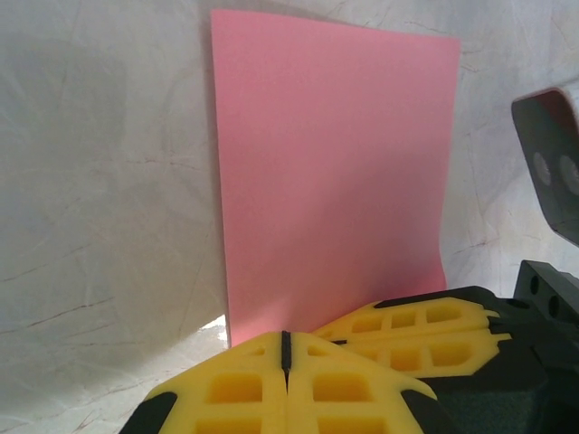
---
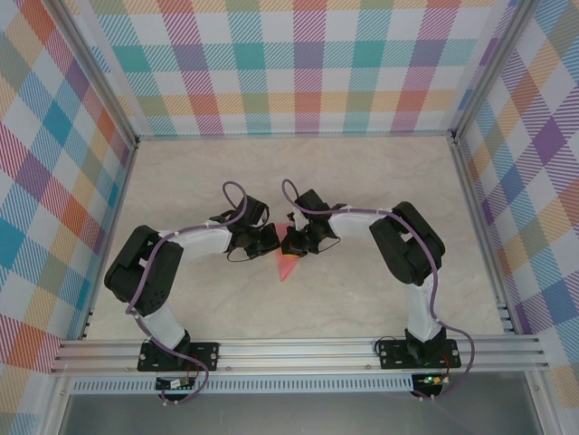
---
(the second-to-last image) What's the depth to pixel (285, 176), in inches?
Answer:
4.0 in.
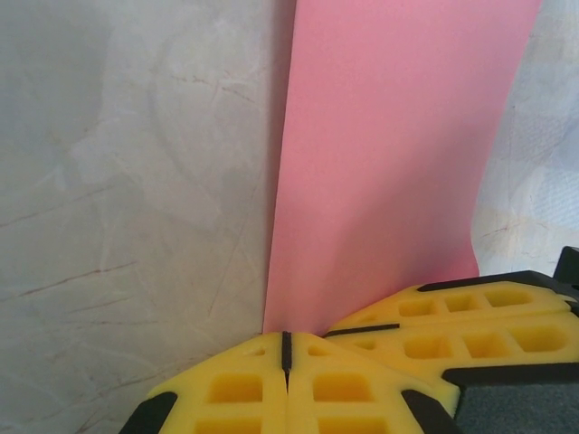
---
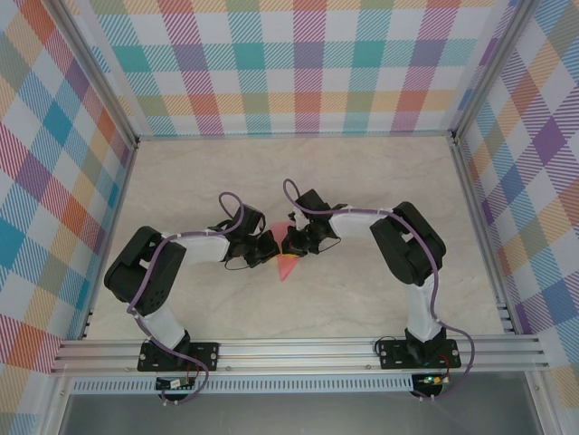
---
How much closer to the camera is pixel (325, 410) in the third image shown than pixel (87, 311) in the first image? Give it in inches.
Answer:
1.0 in.
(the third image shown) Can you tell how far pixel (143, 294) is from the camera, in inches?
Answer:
2.6 in.
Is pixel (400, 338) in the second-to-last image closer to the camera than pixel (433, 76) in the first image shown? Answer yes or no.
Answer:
Yes.
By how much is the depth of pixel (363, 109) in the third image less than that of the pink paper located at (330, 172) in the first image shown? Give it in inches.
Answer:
1.0 in.
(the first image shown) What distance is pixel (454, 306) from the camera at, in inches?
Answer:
4.3 in.
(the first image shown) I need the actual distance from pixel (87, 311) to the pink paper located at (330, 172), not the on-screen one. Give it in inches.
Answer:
3.0 in.
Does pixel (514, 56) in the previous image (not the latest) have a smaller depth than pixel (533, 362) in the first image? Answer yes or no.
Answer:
No.
